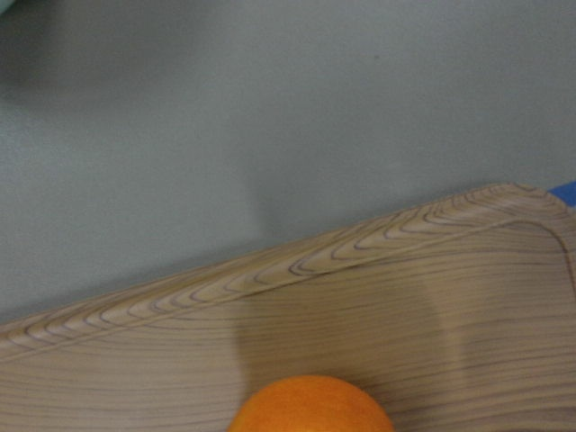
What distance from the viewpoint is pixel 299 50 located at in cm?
17.7

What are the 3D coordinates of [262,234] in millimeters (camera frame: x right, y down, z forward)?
(-11, 7, 180)

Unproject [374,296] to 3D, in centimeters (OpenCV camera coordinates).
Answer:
(3.4, 3.1, 16.5)

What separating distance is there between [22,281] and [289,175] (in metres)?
0.128

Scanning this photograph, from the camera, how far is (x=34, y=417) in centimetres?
17.3

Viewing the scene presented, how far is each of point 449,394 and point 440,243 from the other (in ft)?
0.195

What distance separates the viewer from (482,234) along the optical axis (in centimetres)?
16.2

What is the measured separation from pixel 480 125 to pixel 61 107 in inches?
7.07

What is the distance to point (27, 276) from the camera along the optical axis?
0.187 m

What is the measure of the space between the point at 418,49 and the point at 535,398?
14.7 cm

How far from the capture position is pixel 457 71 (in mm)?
174

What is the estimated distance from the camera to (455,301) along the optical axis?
16.3cm

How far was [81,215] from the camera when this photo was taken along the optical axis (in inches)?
7.26

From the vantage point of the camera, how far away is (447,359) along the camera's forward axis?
0.163 metres

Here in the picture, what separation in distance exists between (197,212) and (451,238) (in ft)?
0.344

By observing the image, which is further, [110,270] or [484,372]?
[110,270]

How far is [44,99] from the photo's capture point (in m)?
0.183

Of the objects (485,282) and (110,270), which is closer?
(485,282)

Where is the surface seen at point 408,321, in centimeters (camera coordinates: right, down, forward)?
(4.7, 4.0, 16.4)
